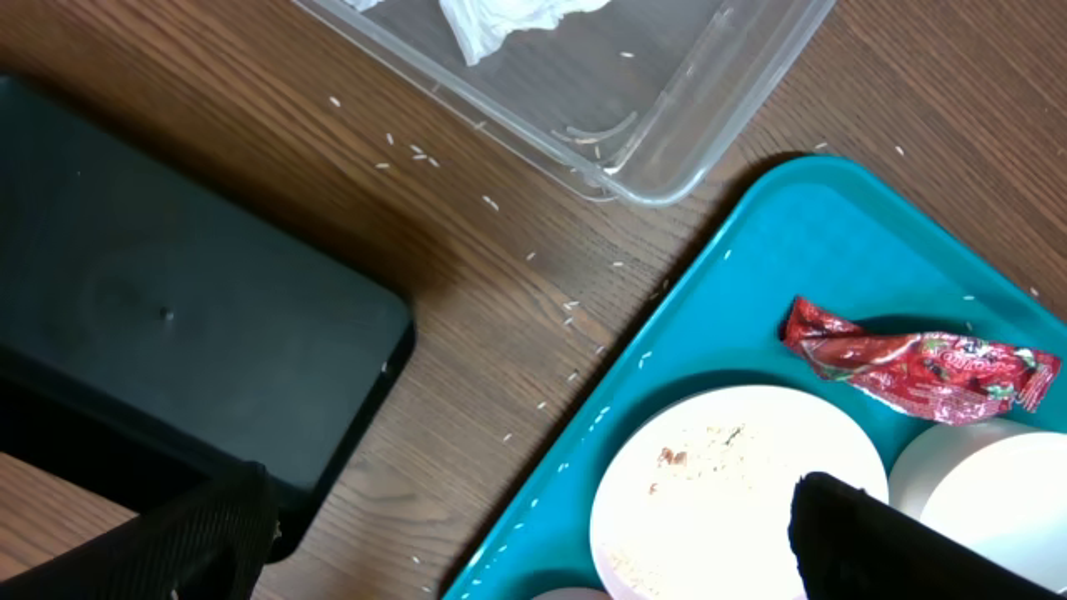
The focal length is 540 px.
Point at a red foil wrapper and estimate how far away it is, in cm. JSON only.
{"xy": [951, 377], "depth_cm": 30.0}
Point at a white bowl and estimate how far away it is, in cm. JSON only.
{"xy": [687, 530], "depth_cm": 35.1}
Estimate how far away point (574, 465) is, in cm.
34.4
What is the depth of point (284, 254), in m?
0.305
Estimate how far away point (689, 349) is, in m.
0.327
